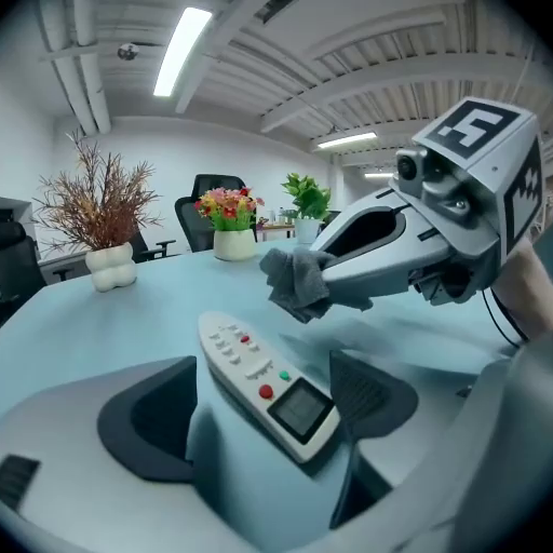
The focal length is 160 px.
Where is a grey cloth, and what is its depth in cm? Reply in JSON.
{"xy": [294, 275], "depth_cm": 12.3}
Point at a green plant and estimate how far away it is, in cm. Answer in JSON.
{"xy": [311, 200], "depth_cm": 61.2}
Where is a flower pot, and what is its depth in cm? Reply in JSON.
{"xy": [232, 244], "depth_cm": 41.5}
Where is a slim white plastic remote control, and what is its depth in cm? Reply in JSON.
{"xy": [270, 375], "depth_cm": 9.1}
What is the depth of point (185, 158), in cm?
226.6
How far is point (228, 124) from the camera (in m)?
2.41
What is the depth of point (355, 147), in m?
3.47
